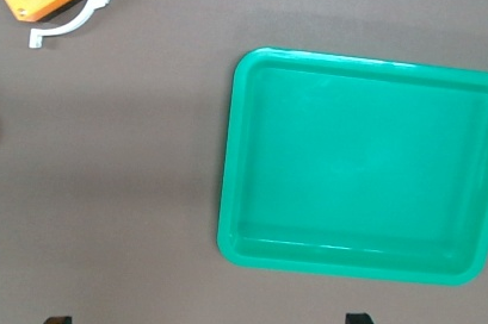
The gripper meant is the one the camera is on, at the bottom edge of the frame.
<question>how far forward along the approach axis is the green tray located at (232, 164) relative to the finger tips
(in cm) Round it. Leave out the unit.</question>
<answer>37</answer>
